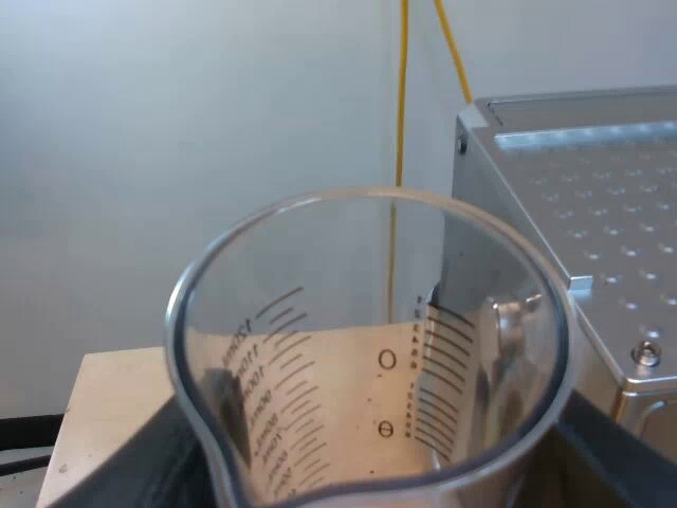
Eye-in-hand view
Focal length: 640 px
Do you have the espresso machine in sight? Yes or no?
Yes.

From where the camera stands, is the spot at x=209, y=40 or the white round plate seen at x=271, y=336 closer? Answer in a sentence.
I can't answer that: there isn't a white round plate in the photo.

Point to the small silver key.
This image doesn't seem to have a small silver key in it.

